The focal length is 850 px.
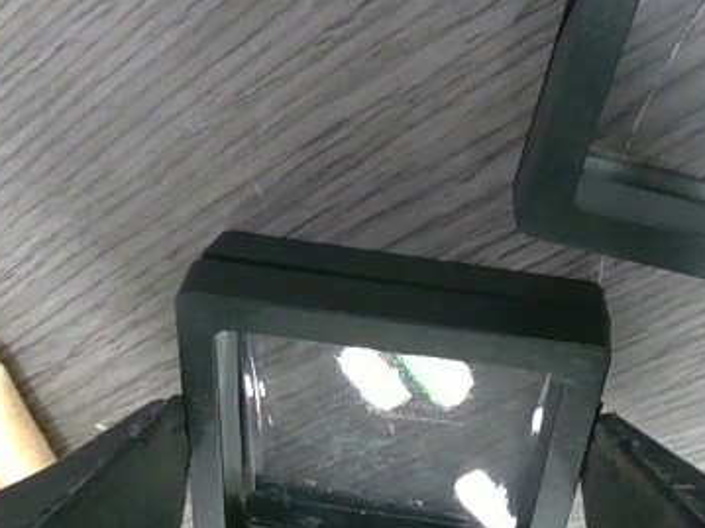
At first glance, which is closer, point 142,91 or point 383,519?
point 142,91

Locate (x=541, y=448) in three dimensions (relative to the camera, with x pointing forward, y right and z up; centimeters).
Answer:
(14.3, 3.3, -3.2)

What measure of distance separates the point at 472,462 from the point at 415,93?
68 millimetres

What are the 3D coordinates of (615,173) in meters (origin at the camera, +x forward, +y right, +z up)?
(0.129, 0.040, 0.014)

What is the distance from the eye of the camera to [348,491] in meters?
0.165

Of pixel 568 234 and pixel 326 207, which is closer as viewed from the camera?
pixel 568 234

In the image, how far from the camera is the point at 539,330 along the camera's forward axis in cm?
12.8

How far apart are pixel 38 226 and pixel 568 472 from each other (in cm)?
10.6

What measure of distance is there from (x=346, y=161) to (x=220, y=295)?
0.031m

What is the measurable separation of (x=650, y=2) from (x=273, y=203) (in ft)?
0.225

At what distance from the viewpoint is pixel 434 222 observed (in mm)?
145

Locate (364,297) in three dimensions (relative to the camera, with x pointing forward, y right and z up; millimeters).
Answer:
(134, 2, -5)

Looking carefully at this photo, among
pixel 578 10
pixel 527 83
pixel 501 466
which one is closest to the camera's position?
pixel 578 10

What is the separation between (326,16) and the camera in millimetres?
133

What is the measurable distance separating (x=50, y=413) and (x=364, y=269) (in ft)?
0.284

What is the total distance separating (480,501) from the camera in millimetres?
160

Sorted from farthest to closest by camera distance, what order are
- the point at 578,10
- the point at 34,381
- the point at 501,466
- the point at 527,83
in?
1. the point at 34,381
2. the point at 501,466
3. the point at 527,83
4. the point at 578,10

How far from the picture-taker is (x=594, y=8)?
105 millimetres

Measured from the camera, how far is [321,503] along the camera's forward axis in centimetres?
16.8

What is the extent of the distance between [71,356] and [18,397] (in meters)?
0.015

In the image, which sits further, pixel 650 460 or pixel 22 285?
pixel 22 285

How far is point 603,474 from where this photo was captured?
0.419 feet

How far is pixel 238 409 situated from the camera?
152 mm
